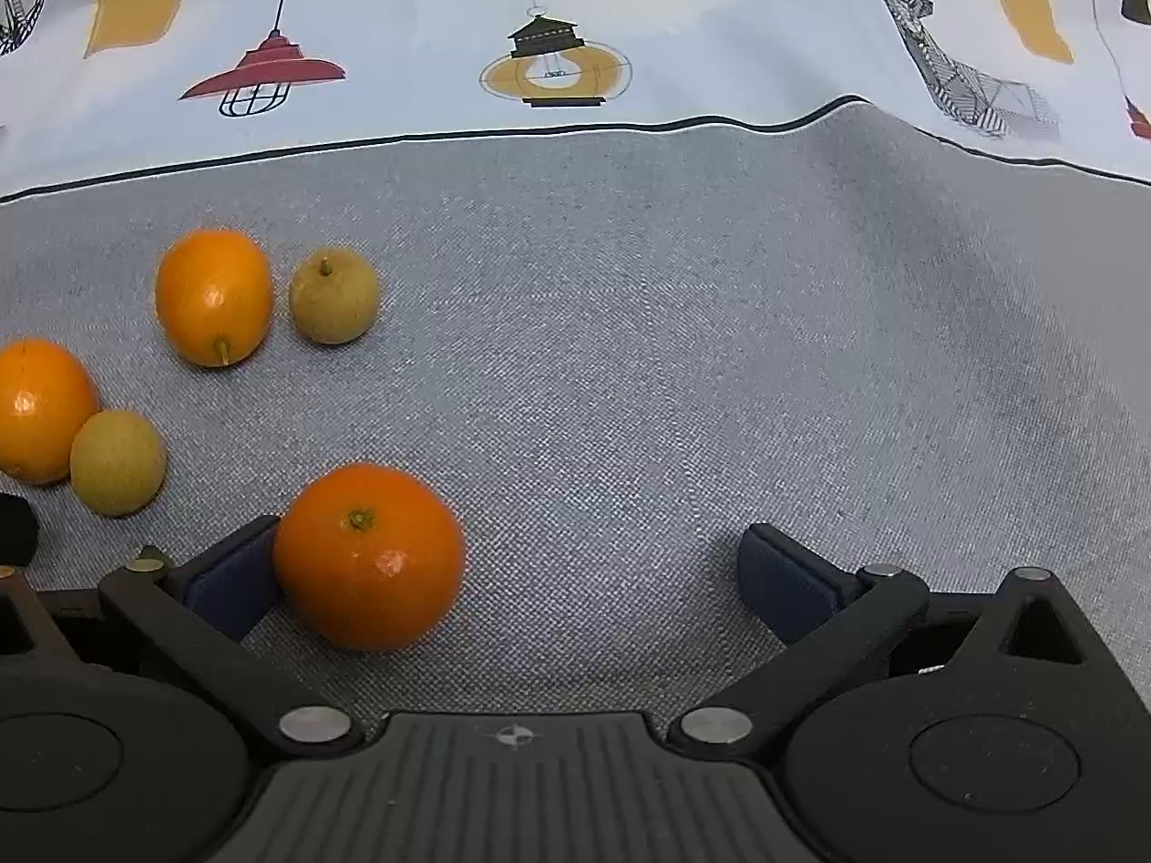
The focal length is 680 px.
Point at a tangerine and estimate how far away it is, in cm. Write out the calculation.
Location: (369, 548)
Edge pixels: (303, 491), (435, 624)
Span in the image = sqrt((435 - 303)**2 + (624 - 491)**2) = 187 px
Actual span ~ 3.6 cm
Distance = focal length * actual span / span in the image = 680 * 3.6 / 187 = 13.1 cm
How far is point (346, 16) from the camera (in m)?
0.313
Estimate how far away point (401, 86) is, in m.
0.279
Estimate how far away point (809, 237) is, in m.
0.214
